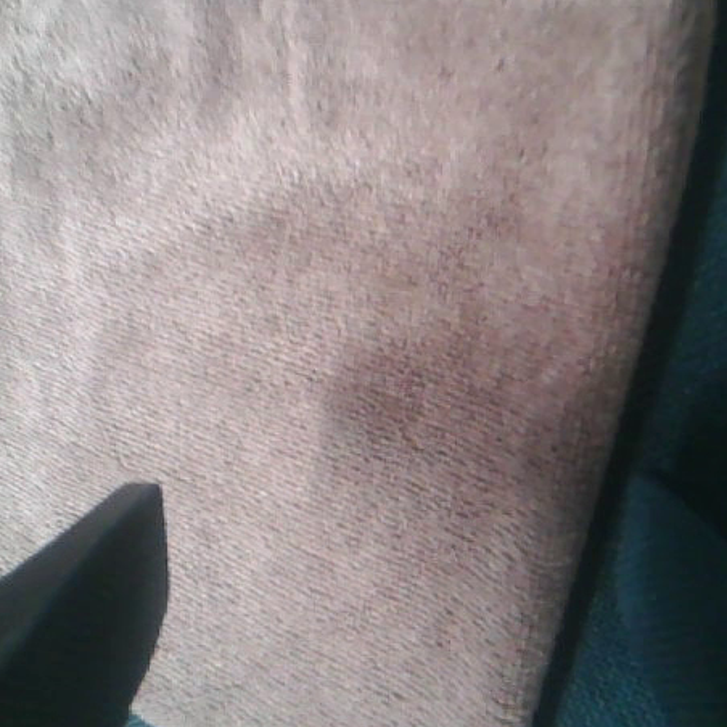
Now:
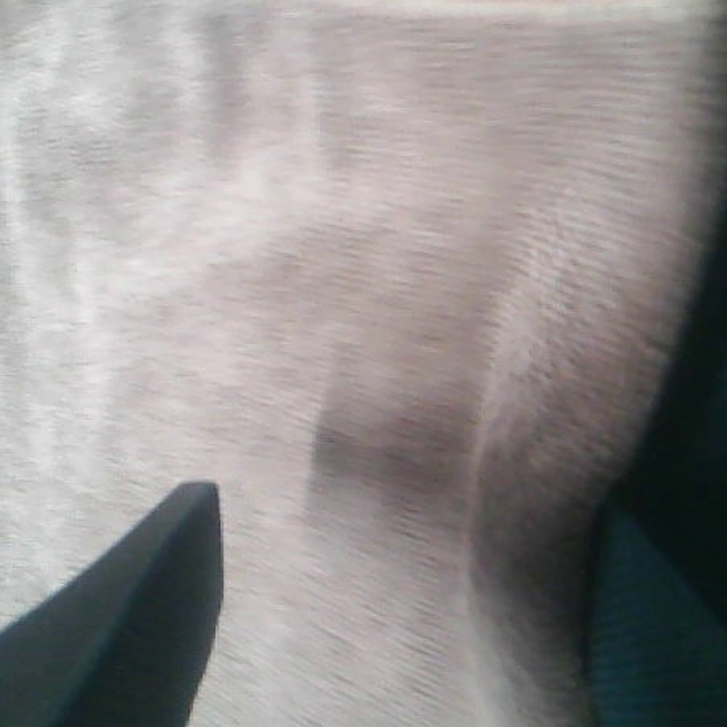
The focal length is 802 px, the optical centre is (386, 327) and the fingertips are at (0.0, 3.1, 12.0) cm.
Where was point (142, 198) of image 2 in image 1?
[131, 158]
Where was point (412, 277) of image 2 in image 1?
[394, 228]
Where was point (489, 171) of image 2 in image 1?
[471, 129]
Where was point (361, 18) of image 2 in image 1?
out of view
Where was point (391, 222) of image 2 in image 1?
[375, 178]
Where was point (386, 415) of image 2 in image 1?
[375, 357]
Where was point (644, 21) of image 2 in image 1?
out of view
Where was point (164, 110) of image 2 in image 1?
[155, 73]
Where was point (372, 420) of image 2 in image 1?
[357, 360]
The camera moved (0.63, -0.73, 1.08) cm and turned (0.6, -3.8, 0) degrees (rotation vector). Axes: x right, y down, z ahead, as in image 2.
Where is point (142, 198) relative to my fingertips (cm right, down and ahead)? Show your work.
Same point in image 1: (131, 158)
Lens distortion: small
Without the rotation = (131, 158) rotated by (-0.6, 3.8, 0) degrees = (189, 170)
Shift in x = 189 − 142 = 47 px
Pixels from centre = 189 − 386 = -197 px
Depth = (focal length × move right − pixels from centre × move ahead) / shift = (802 × 0.63 − (-197) × 1.08) / 47 = (505.26 − (-212.76)) / 47 = 718.02 / 47 = 15.3 cm
Right of the camera = (x − centre x) × depth / focal length = (142 − 386) × 15.3 / 802 = -4.7 cm
Down from the camera = (y − centre y) × depth / focal length = (198 − 327) × 15.3 / 802 = -2.5 cm
From the fingertips = (right, down, depth) − fingertips = (-4.7, -2.5, 15.3) − (0.0, 3.1, 12.0) = (-4.7, -5.6, 3.3) cm
Between the fingers? no
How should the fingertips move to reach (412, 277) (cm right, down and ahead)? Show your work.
Same point in image 1: (394, 228)
Lens distortion: small
Without the rotation = (394, 228) rotated by (-0.6, 3.8, 0) degrees = (447, 236)
Shift in y = 236 − 277 = -41 px
Pixels from centre = 236 − 327 = -91 px
Depth = (focal length × move down − pixels from centre × move ahead) / shift = (802 × (-0.73) − (-91) × 1.08) / (-41) = (-585.46 − (-98.28)) / (-41) = -487.18 / (-41) = 11.9 cm
Right of the camera = (x − centre x) × depth / focal length = (412 − 386) × 11.9 / 802 = 0.4 cm
Down from the camera = (y − centre y) × depth / focal length = (277 − 327) × 11.9 / 802 = -0.7 cm
From the fingertips = (right, down, depth) − fingertips = (0.4, -0.7, 11.9) − (0.0, 3.1, 12.0) = (0.4, -3.8, -0.1) cm
Between the fingers? no
